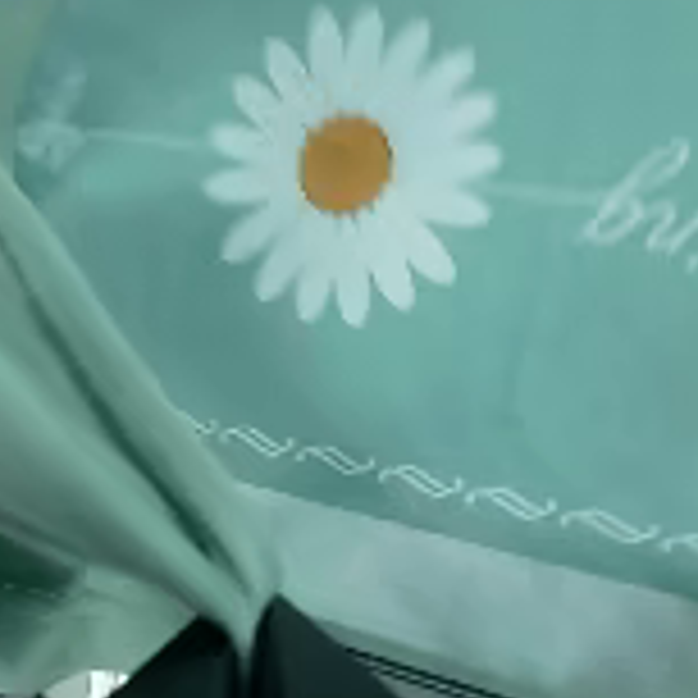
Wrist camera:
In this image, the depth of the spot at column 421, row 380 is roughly 0.411 metres.
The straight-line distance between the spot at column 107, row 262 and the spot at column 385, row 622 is 0.196 metres.
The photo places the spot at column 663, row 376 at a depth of 0.382 metres.
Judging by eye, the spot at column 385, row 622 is 0.424 metres from the camera.
